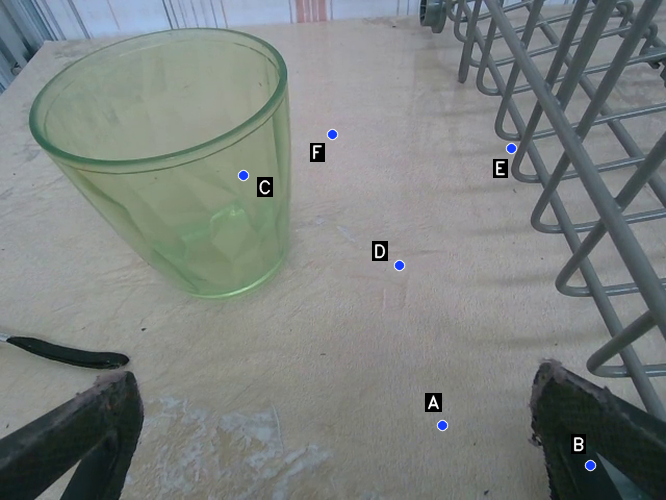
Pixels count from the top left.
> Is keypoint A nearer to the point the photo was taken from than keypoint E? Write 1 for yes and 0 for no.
1
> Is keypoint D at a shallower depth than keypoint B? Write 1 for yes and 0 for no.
0
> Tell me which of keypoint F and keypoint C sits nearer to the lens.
keypoint C
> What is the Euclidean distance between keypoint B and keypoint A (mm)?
77
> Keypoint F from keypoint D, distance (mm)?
110
